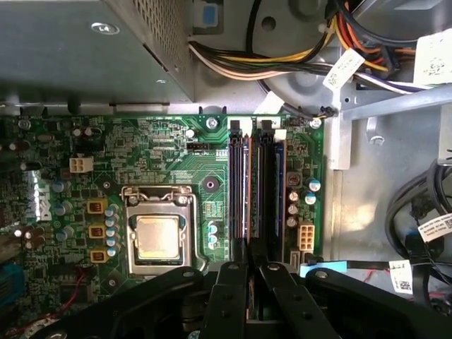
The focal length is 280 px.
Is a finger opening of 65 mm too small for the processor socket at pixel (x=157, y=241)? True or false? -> False.
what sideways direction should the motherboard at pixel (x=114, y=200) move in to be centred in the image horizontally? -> Right.
